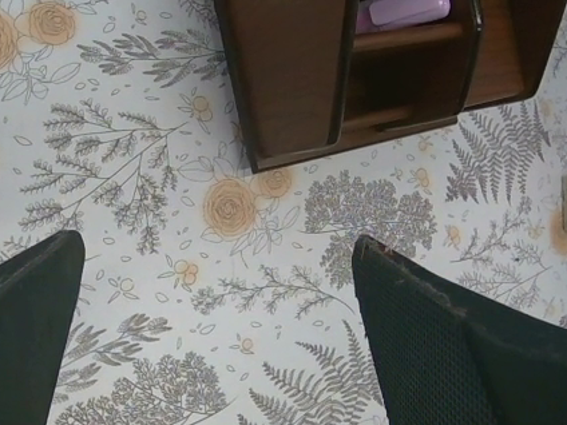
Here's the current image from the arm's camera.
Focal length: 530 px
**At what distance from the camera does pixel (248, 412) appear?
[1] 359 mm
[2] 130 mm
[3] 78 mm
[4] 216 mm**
1

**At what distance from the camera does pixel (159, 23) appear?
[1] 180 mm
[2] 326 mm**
2

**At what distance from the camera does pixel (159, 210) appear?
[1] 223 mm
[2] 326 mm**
2

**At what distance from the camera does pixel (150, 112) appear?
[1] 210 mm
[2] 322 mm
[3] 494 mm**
2

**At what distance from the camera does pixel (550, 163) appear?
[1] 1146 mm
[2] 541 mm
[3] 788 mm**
2

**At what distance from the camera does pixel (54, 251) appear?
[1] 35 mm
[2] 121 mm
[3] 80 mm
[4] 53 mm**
2

